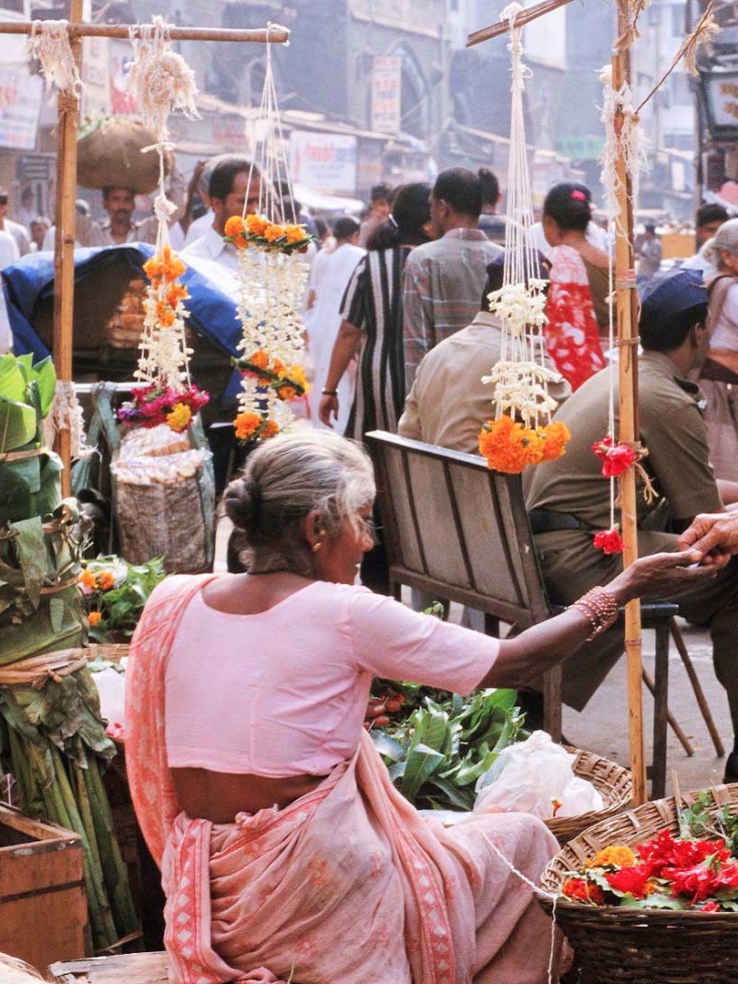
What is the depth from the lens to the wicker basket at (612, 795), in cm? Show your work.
Opposite edges: (594, 753), (563, 845)
True size across the view ≈ 24.4 cm
Apparent size = √((594 − 563)² + (845 − 753)²) = 97 px
Focal length ≈ 1680 px
Distance from the camera = focal length × true size / apparent size = 1680 × 24.4 / 97 = 422.6 cm
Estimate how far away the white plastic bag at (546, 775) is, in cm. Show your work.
Opposite edges: (473, 803), (603, 803)
True size across the view ≈ 31.2 cm
Apparent size = 603 − 473 = 130 px
Distance from the camera = focal length × true size / apparent size = 1680 × 31.2 / 130 = 403.2 cm
